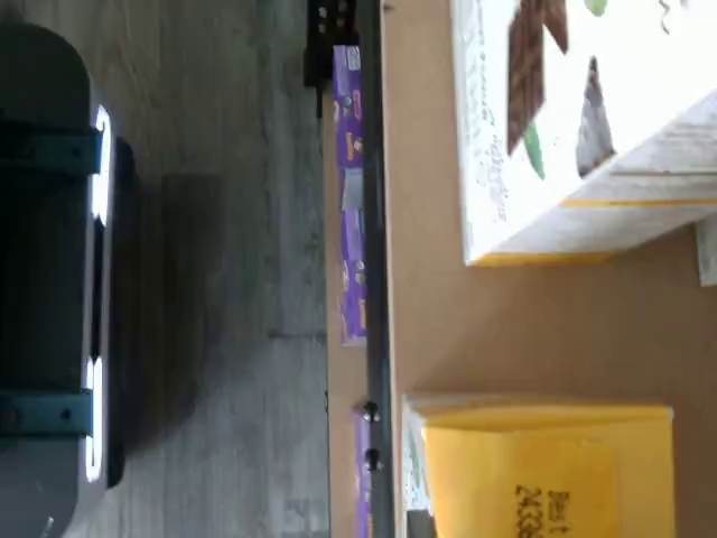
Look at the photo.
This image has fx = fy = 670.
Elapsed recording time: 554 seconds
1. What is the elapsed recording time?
554 seconds
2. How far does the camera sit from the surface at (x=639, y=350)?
Maybe 10.3 inches.
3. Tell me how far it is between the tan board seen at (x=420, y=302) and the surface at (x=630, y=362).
Best guess: 3.3 inches.
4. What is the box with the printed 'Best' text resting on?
It is resting on the brown shelf board.
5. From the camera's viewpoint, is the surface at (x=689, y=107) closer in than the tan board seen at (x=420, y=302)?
yes
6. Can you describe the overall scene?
The view shows a shelving unit with brown boards and a dark metal edge, holding several packaged boxes, with purple packages visible on a lower level. To the left is a grey wood-look floor and part of a dark object with shiny, bright highlights.
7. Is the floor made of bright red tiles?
No, it is grey with a wood-grain look.
